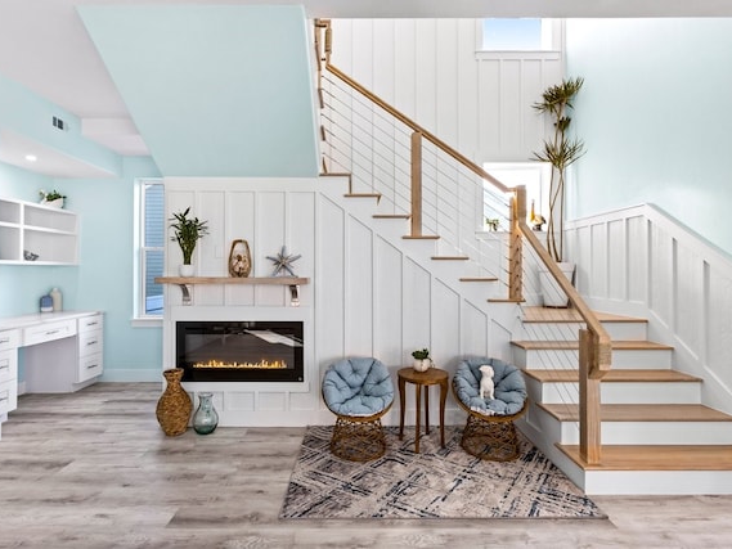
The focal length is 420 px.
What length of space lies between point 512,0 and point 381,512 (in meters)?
3.11

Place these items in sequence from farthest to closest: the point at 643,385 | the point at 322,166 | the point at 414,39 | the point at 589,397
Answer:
the point at 414,39 > the point at 322,166 > the point at 643,385 > the point at 589,397

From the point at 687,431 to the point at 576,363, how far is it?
2.78 feet

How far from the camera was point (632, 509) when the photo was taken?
2.52 meters

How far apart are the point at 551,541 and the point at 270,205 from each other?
3185 millimetres

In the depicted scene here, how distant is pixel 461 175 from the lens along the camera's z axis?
16.7 feet

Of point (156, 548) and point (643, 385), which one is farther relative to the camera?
point (643, 385)

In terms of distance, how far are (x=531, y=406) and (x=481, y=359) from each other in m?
0.52

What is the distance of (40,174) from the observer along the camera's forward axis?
16.0 ft

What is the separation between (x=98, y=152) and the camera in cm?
473

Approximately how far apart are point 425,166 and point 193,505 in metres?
4.11

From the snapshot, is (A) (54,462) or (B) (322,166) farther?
(B) (322,166)

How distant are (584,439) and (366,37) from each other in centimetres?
468

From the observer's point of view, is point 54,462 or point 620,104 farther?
point 620,104

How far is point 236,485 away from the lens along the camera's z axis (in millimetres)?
2702

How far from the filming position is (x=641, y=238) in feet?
12.8

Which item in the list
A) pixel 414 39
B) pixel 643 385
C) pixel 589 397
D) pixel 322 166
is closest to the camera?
pixel 589 397

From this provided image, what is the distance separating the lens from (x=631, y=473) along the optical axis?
268 cm

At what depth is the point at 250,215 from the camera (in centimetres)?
387

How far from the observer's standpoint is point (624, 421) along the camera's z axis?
9.68 feet

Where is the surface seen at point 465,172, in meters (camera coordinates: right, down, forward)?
(1.17, -1.21, 5.08)

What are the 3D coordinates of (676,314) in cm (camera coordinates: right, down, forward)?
(251, 32, 354)

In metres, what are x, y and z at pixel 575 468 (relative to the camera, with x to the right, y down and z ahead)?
(1.35, 1.25, 2.78)
